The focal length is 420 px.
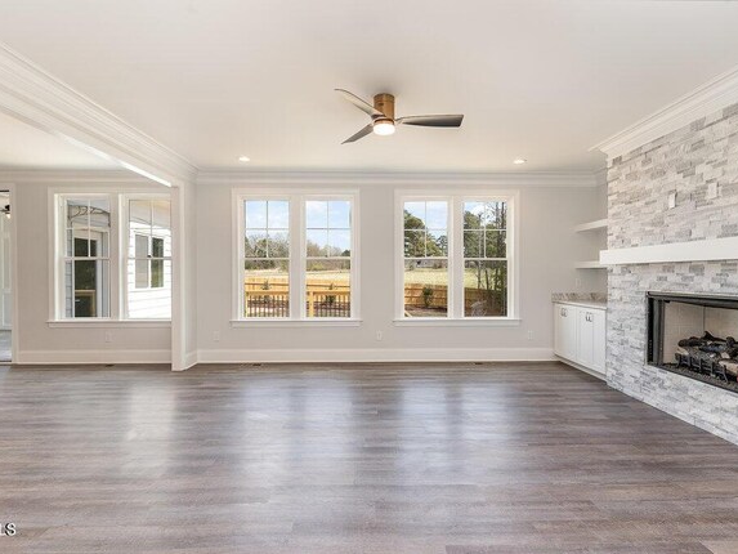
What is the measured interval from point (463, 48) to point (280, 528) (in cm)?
302

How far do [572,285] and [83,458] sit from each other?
5.99 meters

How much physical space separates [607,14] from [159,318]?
639cm

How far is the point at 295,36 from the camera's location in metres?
2.62

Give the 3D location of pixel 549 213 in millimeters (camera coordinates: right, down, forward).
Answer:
(2654, -936, 6147)

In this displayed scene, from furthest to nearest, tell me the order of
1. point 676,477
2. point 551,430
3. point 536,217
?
point 536,217 → point 551,430 → point 676,477

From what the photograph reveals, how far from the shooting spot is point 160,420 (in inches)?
151

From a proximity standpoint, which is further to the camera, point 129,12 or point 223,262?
point 223,262

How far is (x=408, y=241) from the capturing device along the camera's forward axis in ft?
20.6

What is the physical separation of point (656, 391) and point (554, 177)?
10.8 ft

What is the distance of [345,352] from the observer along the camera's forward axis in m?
6.19

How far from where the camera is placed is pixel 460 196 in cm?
624

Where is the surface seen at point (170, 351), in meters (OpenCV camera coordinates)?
(-2.90, 1.09, 6.33)

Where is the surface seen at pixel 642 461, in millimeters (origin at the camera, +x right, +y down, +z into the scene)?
(1892, 1280, 2873)

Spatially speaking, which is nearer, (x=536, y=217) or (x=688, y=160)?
(x=688, y=160)

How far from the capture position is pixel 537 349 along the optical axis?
20.1 feet

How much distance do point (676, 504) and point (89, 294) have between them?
7.25m

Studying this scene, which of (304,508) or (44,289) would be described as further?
(44,289)

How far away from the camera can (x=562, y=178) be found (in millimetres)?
6102

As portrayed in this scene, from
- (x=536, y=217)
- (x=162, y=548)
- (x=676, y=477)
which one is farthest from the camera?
(x=536, y=217)

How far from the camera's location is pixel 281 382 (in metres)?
5.08

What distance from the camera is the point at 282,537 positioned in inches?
84.0

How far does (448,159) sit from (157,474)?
14.7 ft
